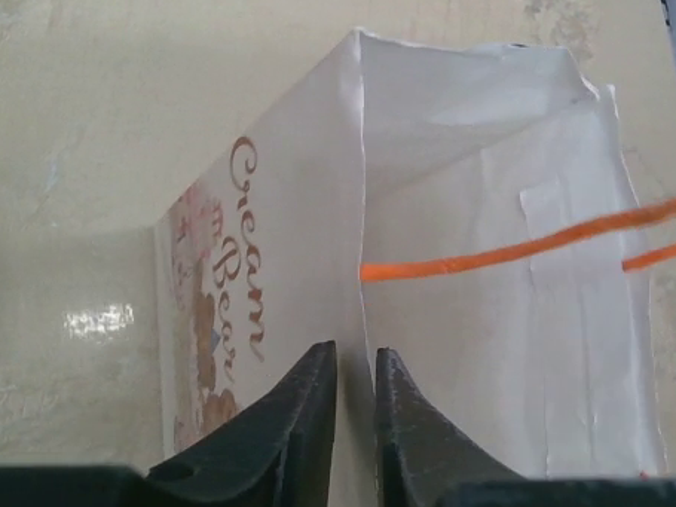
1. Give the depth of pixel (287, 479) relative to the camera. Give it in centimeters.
It's roughly 7.5 cm from the lens.
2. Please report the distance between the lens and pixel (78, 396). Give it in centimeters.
Estimated at 35.5 cm.
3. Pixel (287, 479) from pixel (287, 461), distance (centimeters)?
About 0.4 cm apart.
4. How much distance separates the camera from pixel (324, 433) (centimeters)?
11.5 cm from the camera.
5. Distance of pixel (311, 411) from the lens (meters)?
It's roughly 0.099 m from the lens.
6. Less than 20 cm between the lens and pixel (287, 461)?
yes
